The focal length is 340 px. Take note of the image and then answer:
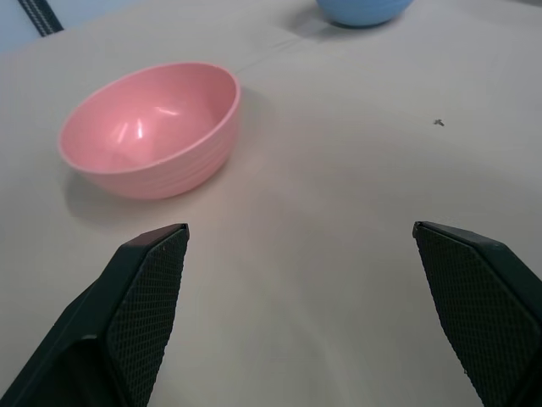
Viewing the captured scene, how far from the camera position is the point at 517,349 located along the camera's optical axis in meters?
0.06

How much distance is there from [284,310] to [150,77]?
0.23 metres

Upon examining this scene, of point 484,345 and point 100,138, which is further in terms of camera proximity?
point 100,138

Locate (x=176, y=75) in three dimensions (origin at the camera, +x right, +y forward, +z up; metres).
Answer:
(-0.083, 0.292, 0.114)

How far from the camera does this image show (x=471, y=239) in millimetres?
77

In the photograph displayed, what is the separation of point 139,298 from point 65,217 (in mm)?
238

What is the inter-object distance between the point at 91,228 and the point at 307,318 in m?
0.18

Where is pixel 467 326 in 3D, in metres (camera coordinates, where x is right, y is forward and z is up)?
(0.044, 0.074, -0.027)

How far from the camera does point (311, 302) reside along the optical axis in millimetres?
182

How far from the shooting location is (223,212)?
238 mm

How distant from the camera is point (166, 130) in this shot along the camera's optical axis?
0.30m

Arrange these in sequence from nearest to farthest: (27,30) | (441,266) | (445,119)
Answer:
(441,266)
(445,119)
(27,30)

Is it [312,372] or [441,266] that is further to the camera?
[312,372]

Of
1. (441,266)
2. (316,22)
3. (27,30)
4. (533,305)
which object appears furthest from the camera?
(27,30)

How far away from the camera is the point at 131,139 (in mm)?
294

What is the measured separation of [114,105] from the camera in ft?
0.95

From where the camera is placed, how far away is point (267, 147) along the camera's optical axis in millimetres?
278

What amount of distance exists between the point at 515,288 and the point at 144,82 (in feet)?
1.00

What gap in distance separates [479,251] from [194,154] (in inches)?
7.34

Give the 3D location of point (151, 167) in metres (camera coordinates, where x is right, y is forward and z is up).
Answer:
(-0.076, 0.212, 0.024)

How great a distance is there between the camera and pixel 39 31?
663mm

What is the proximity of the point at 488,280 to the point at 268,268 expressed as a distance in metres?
0.14

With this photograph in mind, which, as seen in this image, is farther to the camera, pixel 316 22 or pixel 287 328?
pixel 316 22
